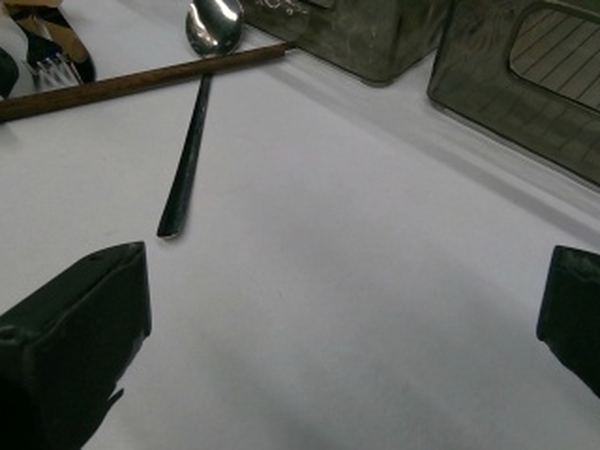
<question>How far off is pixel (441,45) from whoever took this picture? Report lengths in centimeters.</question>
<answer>About 19.0 centimetres.</answer>
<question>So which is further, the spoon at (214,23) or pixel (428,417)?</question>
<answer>The spoon at (214,23).</answer>
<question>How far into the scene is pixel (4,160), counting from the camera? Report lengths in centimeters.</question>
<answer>About 20.0 centimetres.</answer>
